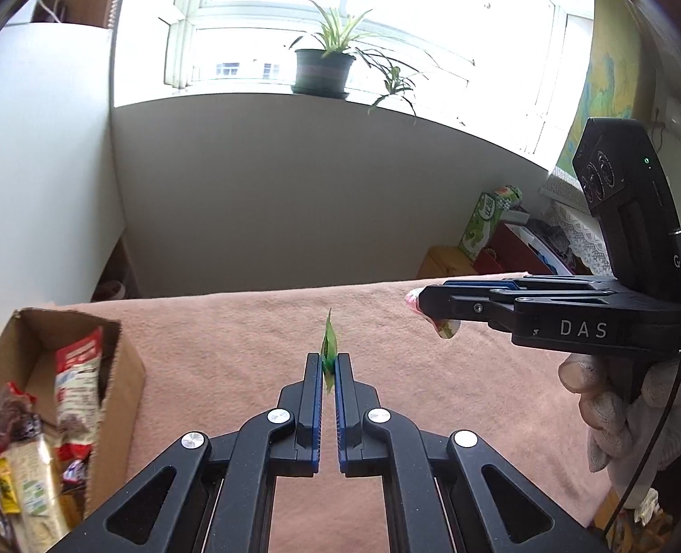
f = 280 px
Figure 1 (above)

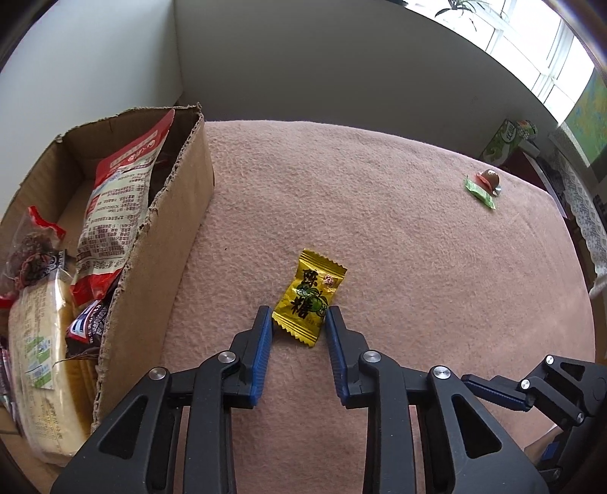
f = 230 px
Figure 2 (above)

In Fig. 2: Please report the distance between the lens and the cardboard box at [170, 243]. 3.7 in
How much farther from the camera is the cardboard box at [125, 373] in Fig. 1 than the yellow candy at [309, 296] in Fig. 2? 1.3 in
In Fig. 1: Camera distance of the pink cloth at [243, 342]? 9.7 in
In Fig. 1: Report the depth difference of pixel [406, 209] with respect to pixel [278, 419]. 28.9 in
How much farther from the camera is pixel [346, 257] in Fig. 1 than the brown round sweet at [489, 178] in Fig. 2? 25.7 in
